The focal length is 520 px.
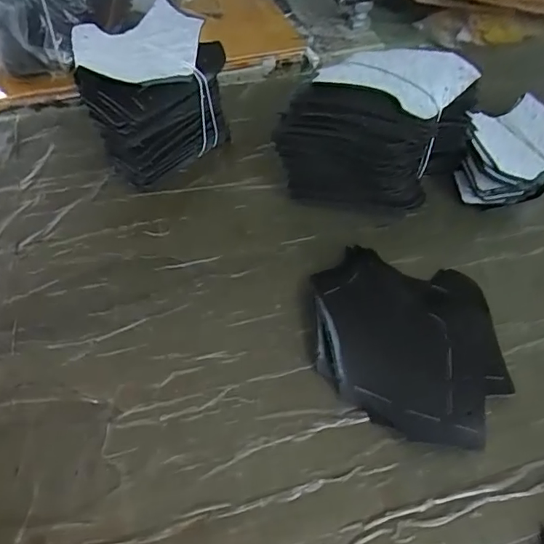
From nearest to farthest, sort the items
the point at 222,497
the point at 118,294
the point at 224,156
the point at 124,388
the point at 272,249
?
the point at 222,497
the point at 124,388
the point at 118,294
the point at 272,249
the point at 224,156

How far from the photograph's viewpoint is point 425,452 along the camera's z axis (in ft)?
1.025

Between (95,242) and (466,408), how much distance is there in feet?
0.969

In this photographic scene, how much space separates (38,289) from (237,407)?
0.176 meters

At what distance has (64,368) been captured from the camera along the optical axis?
342 mm

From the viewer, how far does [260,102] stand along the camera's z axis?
53.2 centimetres

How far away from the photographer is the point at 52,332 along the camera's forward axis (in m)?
0.360

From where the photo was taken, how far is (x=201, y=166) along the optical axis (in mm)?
484

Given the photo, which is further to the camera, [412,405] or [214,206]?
[214,206]

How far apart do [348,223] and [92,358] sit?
0.229m

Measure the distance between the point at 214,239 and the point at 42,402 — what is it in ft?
0.568

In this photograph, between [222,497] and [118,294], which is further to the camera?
[118,294]

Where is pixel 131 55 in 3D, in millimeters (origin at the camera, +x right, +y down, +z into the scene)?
(-114, -176, 424)

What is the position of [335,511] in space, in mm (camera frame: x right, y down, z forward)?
(36, 134, 292)

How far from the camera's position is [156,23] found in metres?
0.447

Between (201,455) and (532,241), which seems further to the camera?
(532,241)

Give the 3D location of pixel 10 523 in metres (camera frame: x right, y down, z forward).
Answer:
(-0.140, 0.134, 0.279)

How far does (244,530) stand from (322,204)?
10.39 inches

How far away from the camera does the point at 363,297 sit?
14.43 inches

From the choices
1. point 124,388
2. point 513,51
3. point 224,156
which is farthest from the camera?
point 513,51

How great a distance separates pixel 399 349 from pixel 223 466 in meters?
0.134

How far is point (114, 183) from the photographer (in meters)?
0.459

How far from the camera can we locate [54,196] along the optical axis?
44.7 cm
